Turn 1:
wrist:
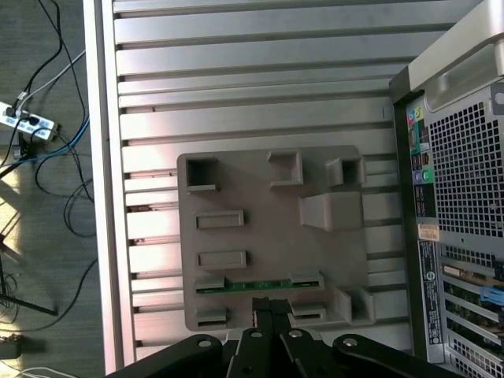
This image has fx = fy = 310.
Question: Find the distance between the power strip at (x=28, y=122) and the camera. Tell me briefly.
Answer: The camera is 1161 millimetres from the power strip at (x=28, y=122).

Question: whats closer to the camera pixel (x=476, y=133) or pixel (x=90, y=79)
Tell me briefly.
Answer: Pixel (x=476, y=133), I think.

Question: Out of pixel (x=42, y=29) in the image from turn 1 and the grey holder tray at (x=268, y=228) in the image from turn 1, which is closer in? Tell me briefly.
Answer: The grey holder tray at (x=268, y=228) in the image from turn 1 is in front.

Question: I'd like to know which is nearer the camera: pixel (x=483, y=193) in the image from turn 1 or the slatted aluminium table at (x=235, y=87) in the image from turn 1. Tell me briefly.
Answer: Looks like pixel (x=483, y=193) in the image from turn 1.

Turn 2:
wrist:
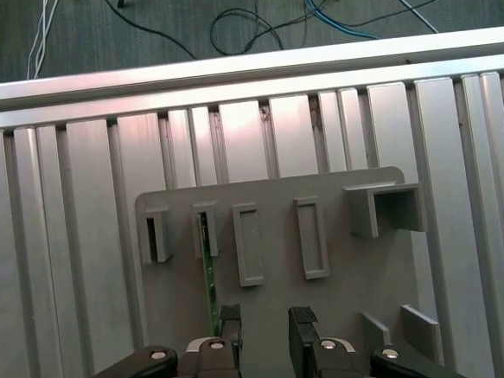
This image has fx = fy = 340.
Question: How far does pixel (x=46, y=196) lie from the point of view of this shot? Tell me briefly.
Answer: Roughly 257 millimetres from the viewpoint.

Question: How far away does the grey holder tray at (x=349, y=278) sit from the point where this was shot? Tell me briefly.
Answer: Estimated at 260 millimetres.

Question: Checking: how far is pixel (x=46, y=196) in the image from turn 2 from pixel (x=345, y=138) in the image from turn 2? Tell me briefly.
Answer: 237 millimetres or so.

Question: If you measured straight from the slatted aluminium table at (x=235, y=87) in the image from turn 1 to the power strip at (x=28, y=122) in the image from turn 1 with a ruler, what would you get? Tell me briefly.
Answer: Roughly 1141 millimetres.

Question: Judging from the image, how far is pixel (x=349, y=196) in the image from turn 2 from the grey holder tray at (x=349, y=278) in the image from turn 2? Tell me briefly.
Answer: Just about 63 millimetres.

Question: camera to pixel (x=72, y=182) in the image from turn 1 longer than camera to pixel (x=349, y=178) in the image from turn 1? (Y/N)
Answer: Y

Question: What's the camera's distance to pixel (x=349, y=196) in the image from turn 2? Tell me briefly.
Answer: The depth is 258 millimetres.

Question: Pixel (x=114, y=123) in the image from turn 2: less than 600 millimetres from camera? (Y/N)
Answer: Y

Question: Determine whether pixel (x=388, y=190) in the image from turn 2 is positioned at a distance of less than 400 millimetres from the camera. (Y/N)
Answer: Y

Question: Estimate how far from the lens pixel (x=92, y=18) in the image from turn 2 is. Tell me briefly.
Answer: Roughly 1084 millimetres.

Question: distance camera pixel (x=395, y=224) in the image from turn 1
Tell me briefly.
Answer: Around 377 millimetres.

